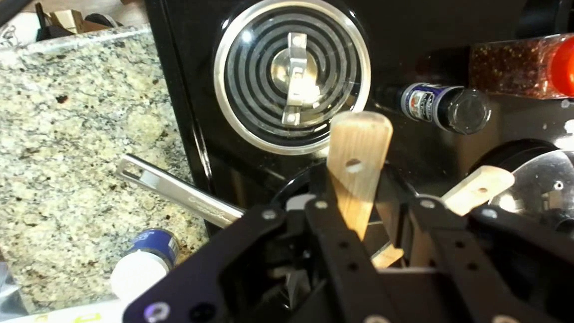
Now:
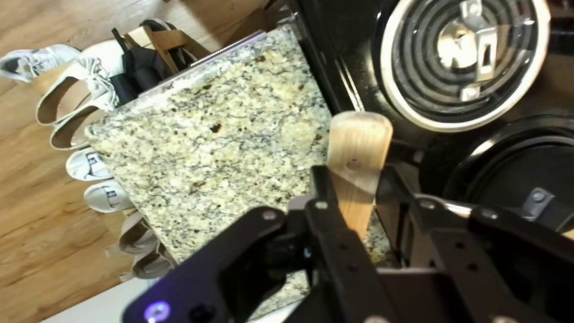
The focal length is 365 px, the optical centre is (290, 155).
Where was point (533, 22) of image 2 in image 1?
[358, 70]
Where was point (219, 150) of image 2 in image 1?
[61, 122]
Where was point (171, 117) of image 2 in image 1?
[18, 76]
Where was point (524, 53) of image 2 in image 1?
[349, 95]
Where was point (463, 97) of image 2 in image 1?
[282, 121]
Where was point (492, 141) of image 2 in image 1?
hidden
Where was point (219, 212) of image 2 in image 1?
[48, 185]
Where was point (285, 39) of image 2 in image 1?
[147, 33]
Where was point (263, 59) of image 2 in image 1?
[123, 45]
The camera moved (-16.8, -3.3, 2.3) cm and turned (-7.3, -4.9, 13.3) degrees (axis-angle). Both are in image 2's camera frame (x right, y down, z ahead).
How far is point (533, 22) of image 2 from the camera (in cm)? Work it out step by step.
Same point in image 1: (358, 70)
Lens distortion: small
Without the rotation = (358, 70) rotated by (7.3, 4.9, -13.3) degrees = (366, -1)
Parallax in x = 366 - 533 = -167 px
Pixels from centre = 366 - 290 = 76 px
Depth = (focal length * move right - pixels from centre * move ahead) / parallax = (365 * (-16.8) - 76 * 2.3) / (-167) = (-6132 - 174.8) / (-167) = -6306.8 / (-167) = 37.8 cm
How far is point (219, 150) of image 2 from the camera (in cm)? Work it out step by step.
Same point in image 1: (61, 122)
Lens distortion: small
Without the rotation = (61, 122) rotated by (7.3, 4.9, -13.3) degrees = (94, 126)
Parallax in x = 94 - 219 = -125 px
Pixels from centre = 94 - 290 = -196 px
Depth = (focal length * move right - pixels from centre * move ahead) / parallax = (365 * (-16.8) - (-196) * 2.3) / (-125) = (-6132 - (-450.8)) / (-125) = -5681.2 / (-125) = 45.4 cm
